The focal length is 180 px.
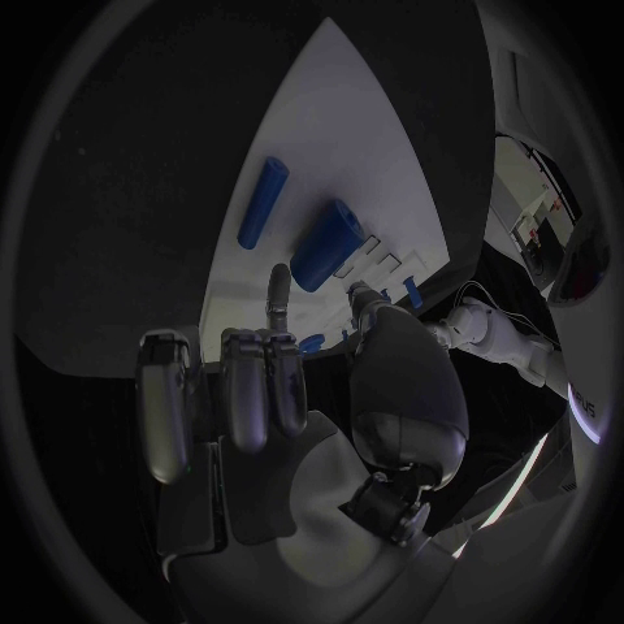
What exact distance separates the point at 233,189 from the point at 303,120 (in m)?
0.05

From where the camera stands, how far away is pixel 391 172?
0.361 feet

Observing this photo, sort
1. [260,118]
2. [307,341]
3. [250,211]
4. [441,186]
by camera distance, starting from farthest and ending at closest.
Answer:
[307,341] → [441,186] → [250,211] → [260,118]

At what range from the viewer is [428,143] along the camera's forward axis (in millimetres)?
96

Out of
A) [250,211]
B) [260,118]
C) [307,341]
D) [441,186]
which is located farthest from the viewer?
[307,341]

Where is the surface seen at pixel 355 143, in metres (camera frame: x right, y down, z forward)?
(0.030, -0.084, 0.088)

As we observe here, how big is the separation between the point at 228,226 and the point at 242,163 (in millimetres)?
38

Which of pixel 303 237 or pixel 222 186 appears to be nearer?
pixel 222 186

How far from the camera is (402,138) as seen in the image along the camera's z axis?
0.295 ft

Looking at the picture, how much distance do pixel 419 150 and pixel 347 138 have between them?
0.225 ft

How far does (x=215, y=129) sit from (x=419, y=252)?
0.27 meters

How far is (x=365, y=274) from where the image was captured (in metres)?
0.20

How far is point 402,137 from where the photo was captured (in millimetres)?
89

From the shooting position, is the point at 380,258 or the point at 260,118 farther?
the point at 380,258

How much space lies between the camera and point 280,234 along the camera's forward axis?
12.8cm

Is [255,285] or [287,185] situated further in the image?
[255,285]

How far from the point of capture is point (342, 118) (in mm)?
74

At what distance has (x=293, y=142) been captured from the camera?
7.9 cm

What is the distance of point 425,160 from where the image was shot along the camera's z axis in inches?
4.25

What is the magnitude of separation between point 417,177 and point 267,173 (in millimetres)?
131

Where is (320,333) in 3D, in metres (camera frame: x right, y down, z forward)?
(0.027, 0.038, 0.379)

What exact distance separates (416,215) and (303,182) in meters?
0.13

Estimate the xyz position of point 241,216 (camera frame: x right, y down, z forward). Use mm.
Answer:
(-44, -51, 105)
